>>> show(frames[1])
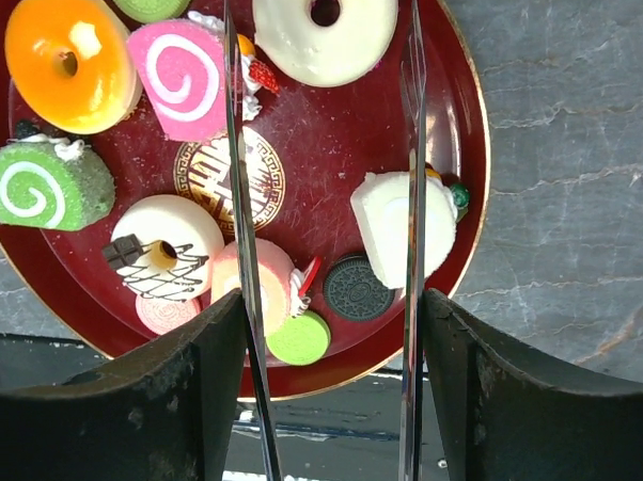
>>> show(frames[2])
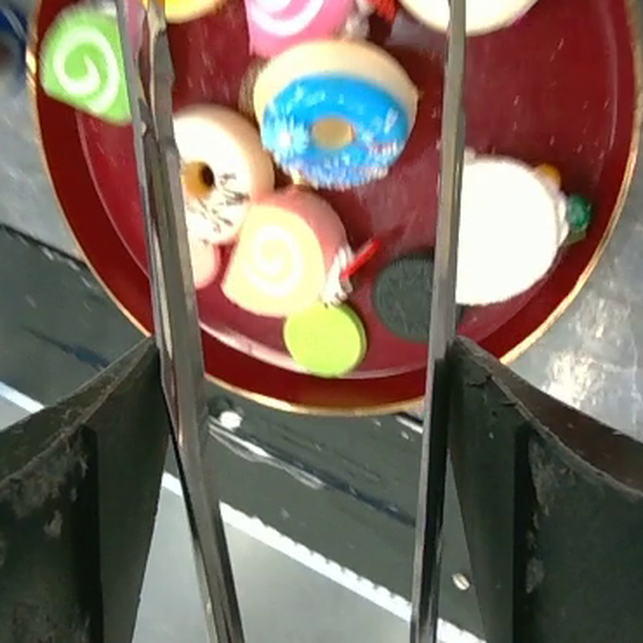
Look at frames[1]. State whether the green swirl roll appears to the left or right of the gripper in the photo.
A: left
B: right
A
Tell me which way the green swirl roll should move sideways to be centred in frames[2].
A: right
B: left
A
